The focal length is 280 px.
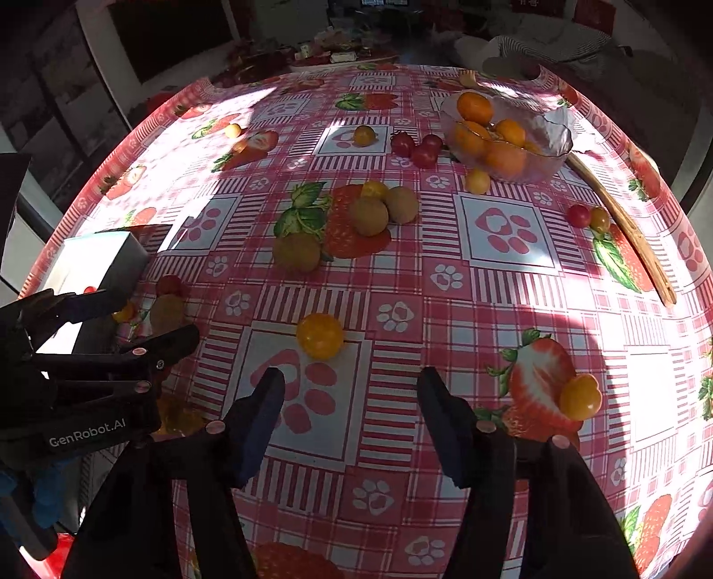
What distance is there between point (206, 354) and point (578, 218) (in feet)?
0.930

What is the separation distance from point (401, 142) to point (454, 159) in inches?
1.99

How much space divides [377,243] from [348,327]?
2.34 inches

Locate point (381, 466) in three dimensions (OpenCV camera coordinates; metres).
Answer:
(0.015, 0.075, 0.110)

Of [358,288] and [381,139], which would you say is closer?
[358,288]

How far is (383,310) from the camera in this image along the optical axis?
0.147 metres

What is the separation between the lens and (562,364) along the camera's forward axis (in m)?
0.117

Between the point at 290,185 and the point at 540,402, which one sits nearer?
the point at 540,402

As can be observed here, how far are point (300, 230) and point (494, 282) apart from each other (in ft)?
0.433

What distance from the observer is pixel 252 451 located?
6.8 centimetres

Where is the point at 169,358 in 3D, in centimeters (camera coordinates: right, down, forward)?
(-8.6, 2.6, 10.9)

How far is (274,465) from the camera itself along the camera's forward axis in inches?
4.51

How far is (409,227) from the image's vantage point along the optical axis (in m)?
0.174

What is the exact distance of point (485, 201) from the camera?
0.589 ft

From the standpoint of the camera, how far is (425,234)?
16.9 centimetres

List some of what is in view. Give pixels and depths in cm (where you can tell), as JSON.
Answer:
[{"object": "yellow tomato", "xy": [319, 335], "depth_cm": 12.7}, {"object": "long wooden stick", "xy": [623, 226]}]

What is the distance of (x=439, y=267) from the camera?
6.15 inches

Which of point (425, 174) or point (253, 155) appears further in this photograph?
point (253, 155)
